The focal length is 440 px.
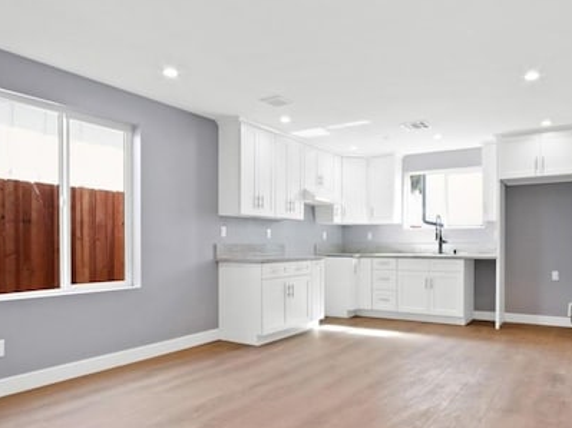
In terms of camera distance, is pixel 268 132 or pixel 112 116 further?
pixel 268 132

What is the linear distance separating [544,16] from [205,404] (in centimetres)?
324

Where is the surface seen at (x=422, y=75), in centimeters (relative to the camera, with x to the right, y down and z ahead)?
(111, -112, 356)

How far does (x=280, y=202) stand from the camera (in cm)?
546

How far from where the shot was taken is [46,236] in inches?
174

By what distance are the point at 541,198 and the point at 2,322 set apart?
5.94 metres

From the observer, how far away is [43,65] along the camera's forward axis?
144 inches

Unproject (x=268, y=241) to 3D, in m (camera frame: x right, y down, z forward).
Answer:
(-0.20, 0.36, 5.73)

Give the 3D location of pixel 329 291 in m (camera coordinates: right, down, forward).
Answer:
(0.65, 1.16, 6.47)

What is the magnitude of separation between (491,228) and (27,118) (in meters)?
5.43

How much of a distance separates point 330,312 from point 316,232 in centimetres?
123

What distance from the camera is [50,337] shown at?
353cm

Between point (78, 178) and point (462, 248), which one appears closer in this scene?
point (78, 178)

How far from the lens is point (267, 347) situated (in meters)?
4.58

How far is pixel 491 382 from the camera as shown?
3201 mm

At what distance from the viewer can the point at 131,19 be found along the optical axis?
289 centimetres

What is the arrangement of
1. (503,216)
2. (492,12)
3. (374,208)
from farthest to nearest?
1. (374,208)
2. (503,216)
3. (492,12)

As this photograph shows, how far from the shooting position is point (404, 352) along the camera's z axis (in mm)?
4179

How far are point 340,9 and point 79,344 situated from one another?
10.5 feet

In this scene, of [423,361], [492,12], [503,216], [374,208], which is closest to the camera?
[492,12]

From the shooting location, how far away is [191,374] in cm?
365

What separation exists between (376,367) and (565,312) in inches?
129
